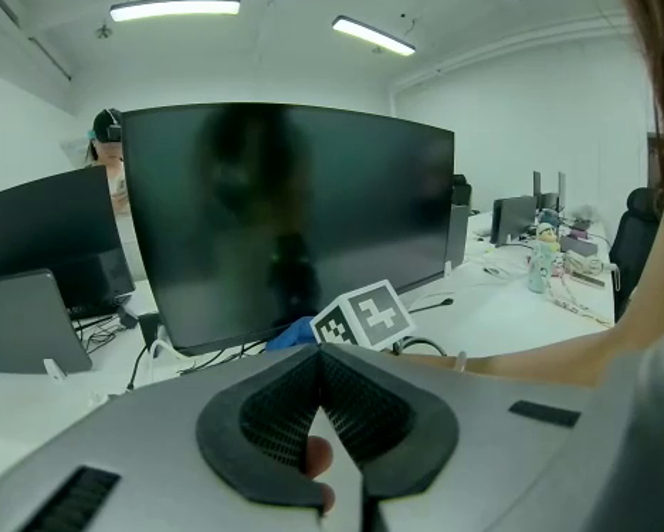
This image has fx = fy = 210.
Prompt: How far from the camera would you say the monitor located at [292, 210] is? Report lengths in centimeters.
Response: It's 30 cm away.

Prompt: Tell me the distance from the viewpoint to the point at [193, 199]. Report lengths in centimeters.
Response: The camera is 23 cm from the point at [193, 199].

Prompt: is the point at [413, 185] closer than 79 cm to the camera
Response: yes

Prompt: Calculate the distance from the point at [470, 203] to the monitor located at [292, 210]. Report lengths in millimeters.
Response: It's about 3396 mm.

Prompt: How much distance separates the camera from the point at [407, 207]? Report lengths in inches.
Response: About 16 in from the camera.

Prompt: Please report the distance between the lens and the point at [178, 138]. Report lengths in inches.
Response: Approximately 8 in.

